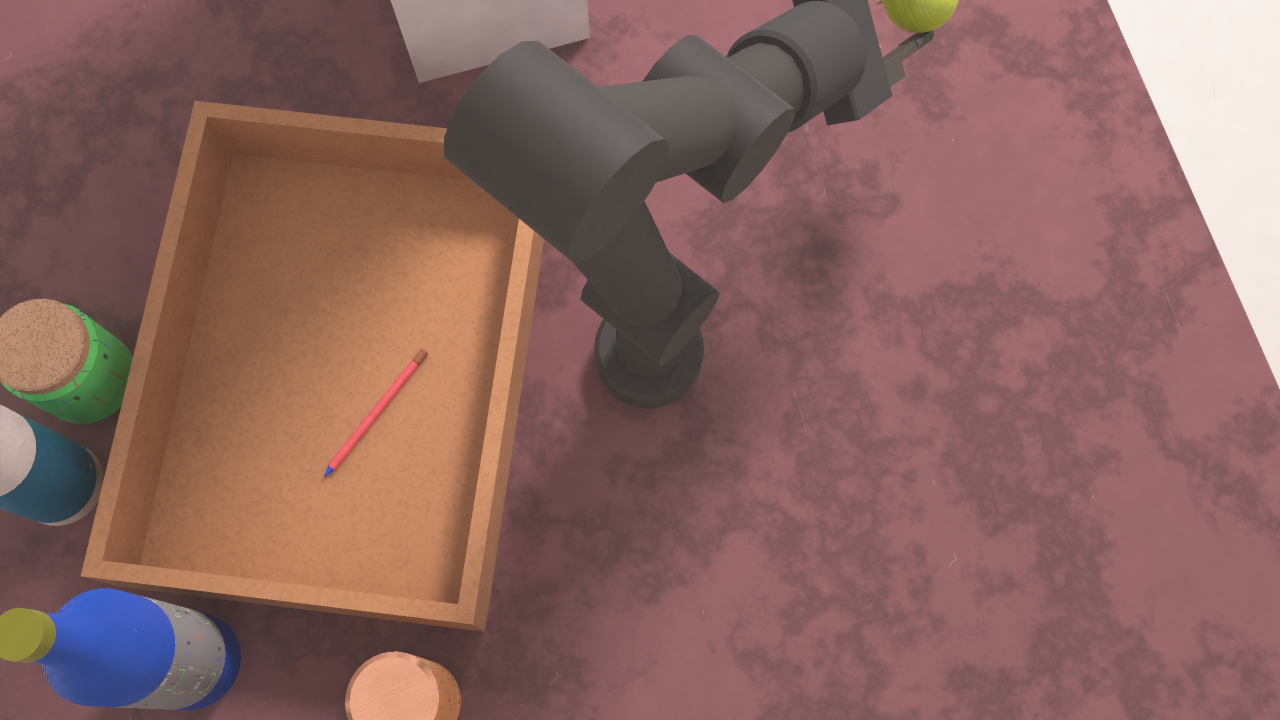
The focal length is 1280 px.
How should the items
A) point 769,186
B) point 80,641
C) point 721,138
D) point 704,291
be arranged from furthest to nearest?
1. point 769,186
2. point 704,291
3. point 80,641
4. point 721,138

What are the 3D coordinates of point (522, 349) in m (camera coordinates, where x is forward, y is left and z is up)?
(1.060, 0.097, 0.009)

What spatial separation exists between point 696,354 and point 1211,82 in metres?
1.400

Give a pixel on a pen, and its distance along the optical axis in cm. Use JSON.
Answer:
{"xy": [376, 411], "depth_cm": 106.8}

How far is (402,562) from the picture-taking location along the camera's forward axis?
3.414 feet

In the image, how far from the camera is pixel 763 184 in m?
1.136

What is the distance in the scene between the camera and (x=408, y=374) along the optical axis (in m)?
1.077

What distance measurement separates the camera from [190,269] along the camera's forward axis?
107.5 cm

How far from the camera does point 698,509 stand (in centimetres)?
105.6

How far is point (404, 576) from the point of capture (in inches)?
40.85

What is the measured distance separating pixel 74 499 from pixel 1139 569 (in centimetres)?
86.0

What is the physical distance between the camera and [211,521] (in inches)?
41.34

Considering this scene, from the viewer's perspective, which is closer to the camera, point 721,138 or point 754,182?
point 721,138

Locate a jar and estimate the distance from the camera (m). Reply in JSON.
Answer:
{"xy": [62, 361], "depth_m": 0.982}

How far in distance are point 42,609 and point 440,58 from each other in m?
0.569

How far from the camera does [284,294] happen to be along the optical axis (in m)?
1.105

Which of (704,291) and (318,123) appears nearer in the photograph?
(704,291)

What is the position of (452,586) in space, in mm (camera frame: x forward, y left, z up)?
(1035, 152, -183)

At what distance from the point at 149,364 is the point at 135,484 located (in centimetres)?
9.6
